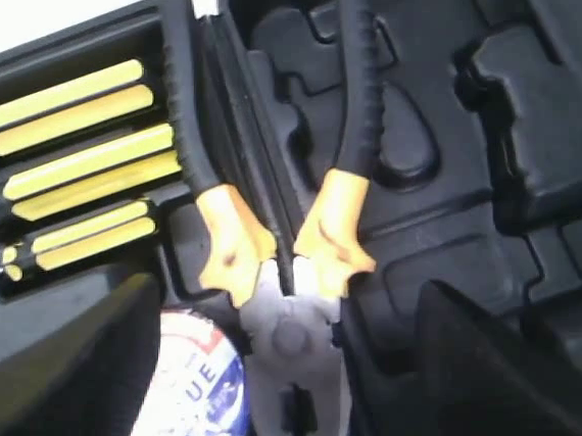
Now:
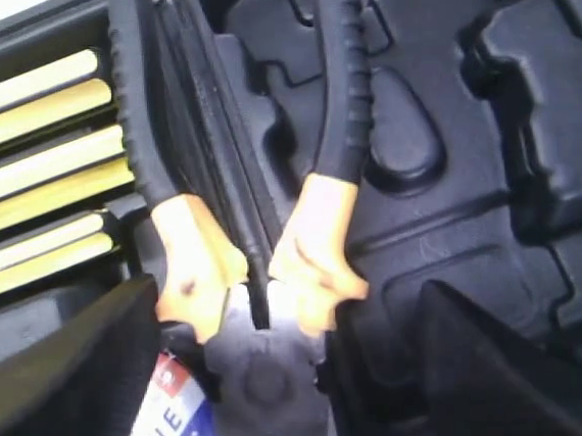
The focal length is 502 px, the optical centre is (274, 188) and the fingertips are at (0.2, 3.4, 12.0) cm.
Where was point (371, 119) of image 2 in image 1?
[381, 126]
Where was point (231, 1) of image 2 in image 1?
[257, 20]
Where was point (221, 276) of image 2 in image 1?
[256, 251]
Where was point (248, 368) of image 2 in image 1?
[276, 327]
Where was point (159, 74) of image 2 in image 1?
[203, 83]
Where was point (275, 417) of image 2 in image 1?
[297, 366]
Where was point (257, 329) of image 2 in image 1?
[284, 295]
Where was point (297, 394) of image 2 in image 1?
[316, 348]
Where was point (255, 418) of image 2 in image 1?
[281, 367]
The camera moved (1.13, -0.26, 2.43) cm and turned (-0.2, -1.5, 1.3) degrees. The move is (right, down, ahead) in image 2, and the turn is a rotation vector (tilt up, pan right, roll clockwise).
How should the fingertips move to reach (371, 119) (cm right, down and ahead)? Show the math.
In image 1: (381, 126)
Lens distortion: small
With the camera's turn undone = (381, 126) rotated by (0.2, 1.5, -1.3) degrees = (393, 121)
Shift in x = 393 − 371 = 22 px
Pixels from centre = 393 − 274 = 119 px
Depth = (focal length × move right − pixels from centre × move ahead) / shift = (502 × 1.13 − 119 × 2.43) / 22 = (567.26 − 289.17) / 22 = 278.09 / 22 = 12.6 cm
Right of the camera = (x − centre x) × depth / focal length = (371 − 274) × 12.6 / 502 = 2.4 cm
Down from the camera = (y − centre y) × depth / focal length = (119 − 188) × 12.6 / 502 = -1.7 cm
Offset = (right, down, depth) − fingertips = (2.4, -1.7, 12.6) − (0.2, 3.4, 12.0) = (2.2, -5.1, 0.6) cm
Between the fingers? no
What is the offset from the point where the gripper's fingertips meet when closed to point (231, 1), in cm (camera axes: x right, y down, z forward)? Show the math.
In image 1: (257, 20)
Lens distortion: small
With the camera's turn undone = (257, 20) rotated by (0.2, 1.5, -1.3) degrees = (266, 18)
Shift in x = 266 − 231 = 35 px
Pixels from centre = 266 − 274 = -8 px
Depth = (focal length × move right − pixels from centre × move ahead) / shift = (502 × 1.13 − (-8) × 2.43) / 35 = (567.26 − (-19.44)) / 35 = 586.7 / 35 = 16.8 cm
Right of the camera = (x − centre x) × depth / focal length = (231 − 274) × 16.8 / 502 = -1.4 cm
Down from the camera = (y − centre y) × depth / focal length = (1 − 188) × 16.8 / 502 = -6.3 cm
Offset = (right, down, depth) − fingertips = (-1.4, -6.3, 16.8) − (0.2, 3.4, 12.0) = (-1.6, -9.7, 4.8) cm
Between the fingers? no
